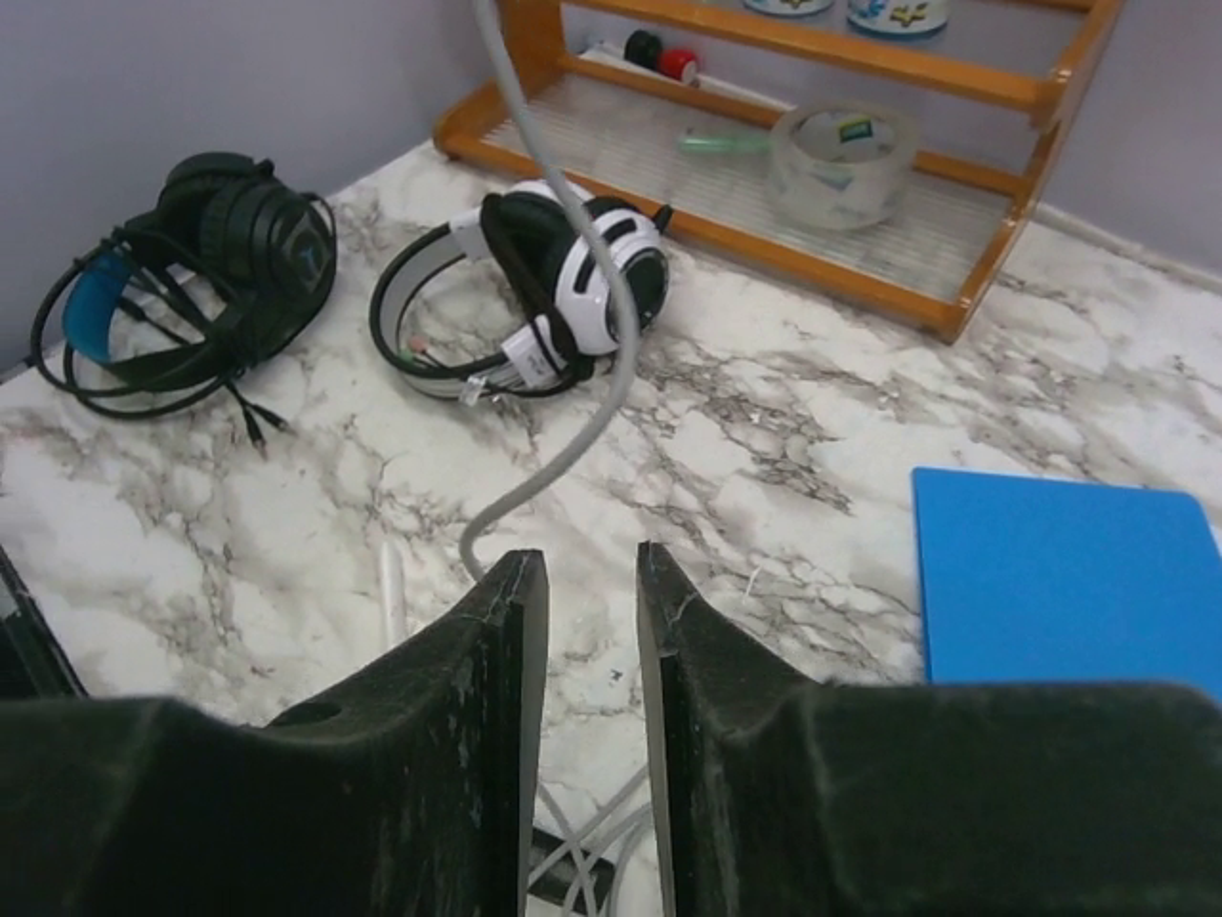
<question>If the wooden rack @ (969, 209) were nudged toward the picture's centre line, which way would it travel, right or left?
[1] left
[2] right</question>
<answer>[1] left</answer>
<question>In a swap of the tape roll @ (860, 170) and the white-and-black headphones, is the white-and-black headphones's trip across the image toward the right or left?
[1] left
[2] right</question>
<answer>[2] right</answer>
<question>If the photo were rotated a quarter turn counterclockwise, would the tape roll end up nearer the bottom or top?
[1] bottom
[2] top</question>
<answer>[2] top</answer>
